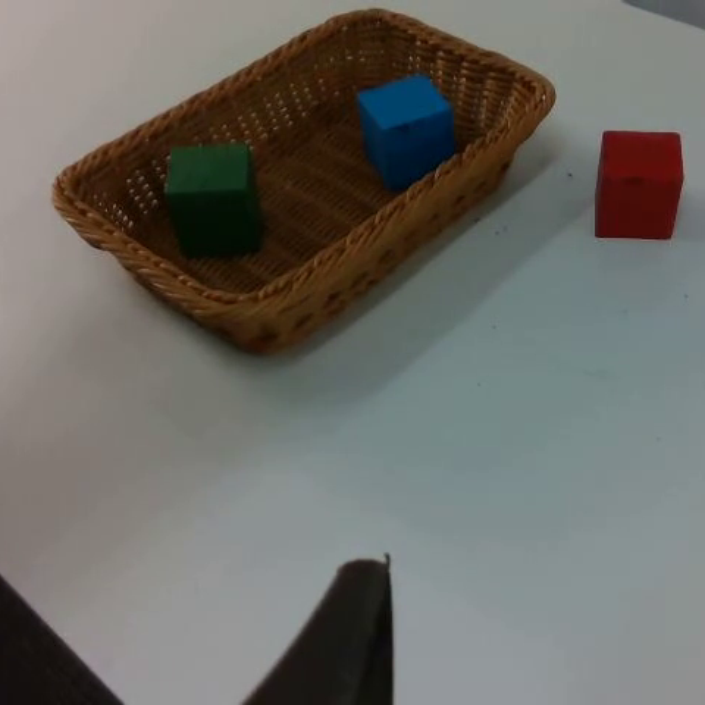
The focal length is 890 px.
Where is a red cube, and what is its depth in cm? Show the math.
Position in the image: (639, 182)
Endpoints: (637, 238), (641, 132)
Span in the image = √((641 − 637)² + (238 − 132)²) = 106 px
True span ≈ 6.7 cm
Depth = focal length × true span ÷ span in the image = 890 × 6.7 ÷ 106 = 56.3 cm
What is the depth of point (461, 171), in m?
0.54
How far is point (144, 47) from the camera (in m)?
0.77
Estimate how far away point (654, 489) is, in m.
0.46
